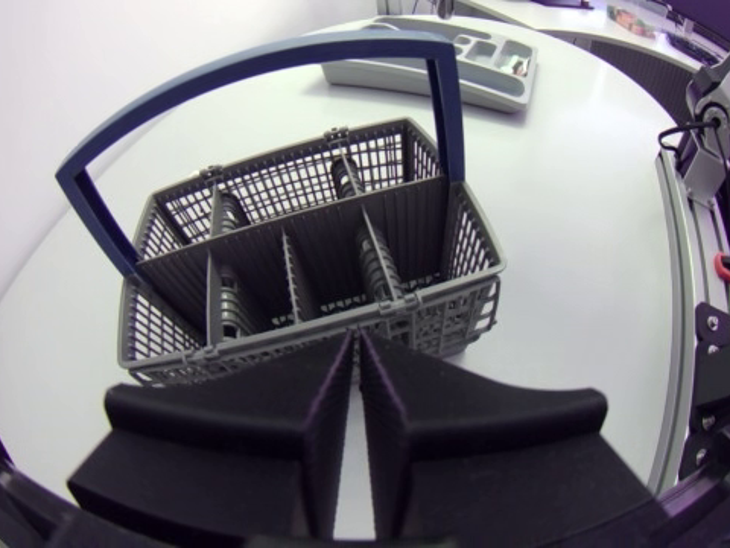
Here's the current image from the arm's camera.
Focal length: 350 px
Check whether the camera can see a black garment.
nope
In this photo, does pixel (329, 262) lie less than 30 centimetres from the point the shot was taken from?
yep
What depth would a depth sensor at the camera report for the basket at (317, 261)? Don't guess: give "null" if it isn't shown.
The depth is 22.6 centimetres.
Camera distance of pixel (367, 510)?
Roughly 20.1 centimetres from the viewpoint.
